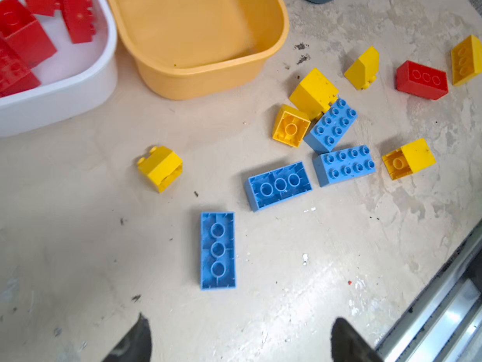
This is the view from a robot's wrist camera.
> Hey, is the blue brick @ column 274, row 186 within 40 cm of your fingertips right now?
yes
